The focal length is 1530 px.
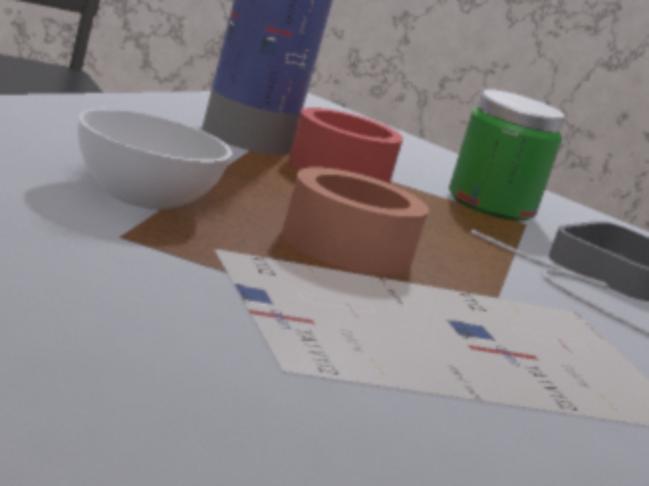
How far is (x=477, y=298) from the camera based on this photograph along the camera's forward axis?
1.159 m

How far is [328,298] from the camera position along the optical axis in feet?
3.484

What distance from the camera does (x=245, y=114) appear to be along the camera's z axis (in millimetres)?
1399

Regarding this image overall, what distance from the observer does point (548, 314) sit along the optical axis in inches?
46.06

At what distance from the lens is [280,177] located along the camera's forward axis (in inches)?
53.02

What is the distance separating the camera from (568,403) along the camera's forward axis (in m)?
0.990

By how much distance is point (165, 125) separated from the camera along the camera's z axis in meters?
1.212

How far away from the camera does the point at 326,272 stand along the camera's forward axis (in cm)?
111.7

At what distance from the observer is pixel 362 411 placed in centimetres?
88.4
